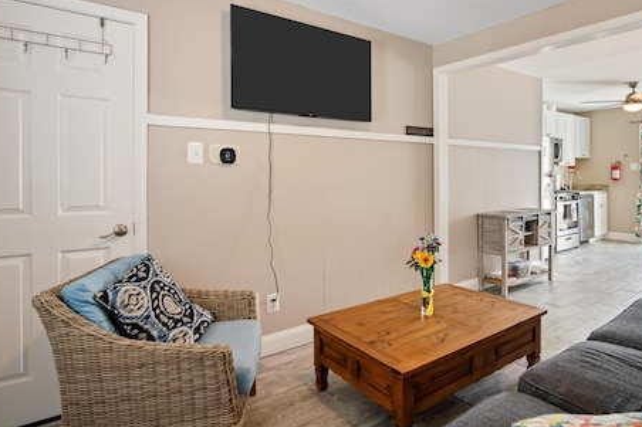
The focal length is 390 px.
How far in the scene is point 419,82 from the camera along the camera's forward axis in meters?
3.49

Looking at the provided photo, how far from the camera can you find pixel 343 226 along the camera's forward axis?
3123 mm

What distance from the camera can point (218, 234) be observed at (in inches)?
104

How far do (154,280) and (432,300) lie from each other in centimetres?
154

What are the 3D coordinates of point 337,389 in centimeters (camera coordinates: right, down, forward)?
(11, 100, 233)

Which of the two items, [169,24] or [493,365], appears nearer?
[493,365]

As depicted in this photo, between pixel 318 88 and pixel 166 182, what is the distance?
120cm

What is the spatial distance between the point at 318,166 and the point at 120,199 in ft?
4.23

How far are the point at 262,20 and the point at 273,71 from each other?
329mm

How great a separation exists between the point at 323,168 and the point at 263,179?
0.48m

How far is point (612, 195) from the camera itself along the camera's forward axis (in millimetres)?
6761

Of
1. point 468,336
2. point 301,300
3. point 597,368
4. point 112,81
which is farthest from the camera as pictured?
point 301,300

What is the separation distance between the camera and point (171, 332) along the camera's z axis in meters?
1.85

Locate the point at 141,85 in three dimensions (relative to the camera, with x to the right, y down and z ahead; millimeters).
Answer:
(-998, -728, 2317)

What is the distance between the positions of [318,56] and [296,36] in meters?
0.21

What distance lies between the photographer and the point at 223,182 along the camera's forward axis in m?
2.62

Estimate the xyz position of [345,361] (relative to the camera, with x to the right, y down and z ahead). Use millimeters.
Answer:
(138, 744, 2059)

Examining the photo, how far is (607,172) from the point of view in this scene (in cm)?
683

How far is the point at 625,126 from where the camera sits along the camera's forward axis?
6.44m

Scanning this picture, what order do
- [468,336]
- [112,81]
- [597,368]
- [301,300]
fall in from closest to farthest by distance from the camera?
[597,368], [468,336], [112,81], [301,300]

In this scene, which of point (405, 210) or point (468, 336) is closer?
point (468, 336)

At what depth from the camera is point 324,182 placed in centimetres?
300

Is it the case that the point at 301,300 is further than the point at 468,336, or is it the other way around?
the point at 301,300
